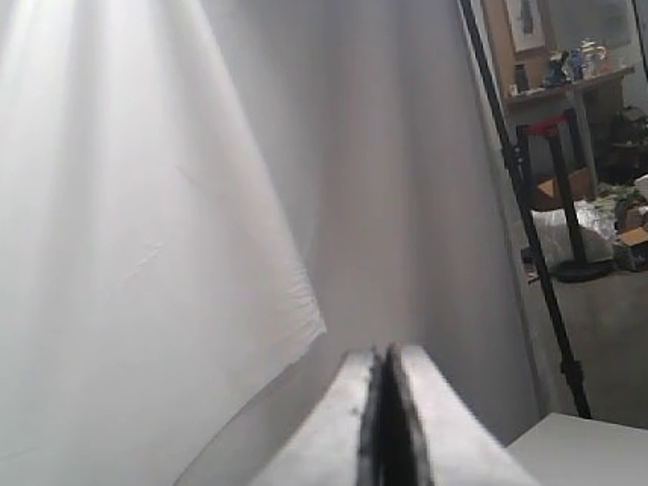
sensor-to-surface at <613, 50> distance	334.8 centimetres.
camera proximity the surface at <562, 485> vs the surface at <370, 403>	The surface at <370, 403>.
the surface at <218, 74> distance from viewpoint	89.6 centimetres.
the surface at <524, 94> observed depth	329.8 centimetres.
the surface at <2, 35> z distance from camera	79.4 centimetres.
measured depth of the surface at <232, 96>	90.7 centimetres.
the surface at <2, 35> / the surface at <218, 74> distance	22.8 centimetres.
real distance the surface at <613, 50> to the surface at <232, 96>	292.3 centimetres.
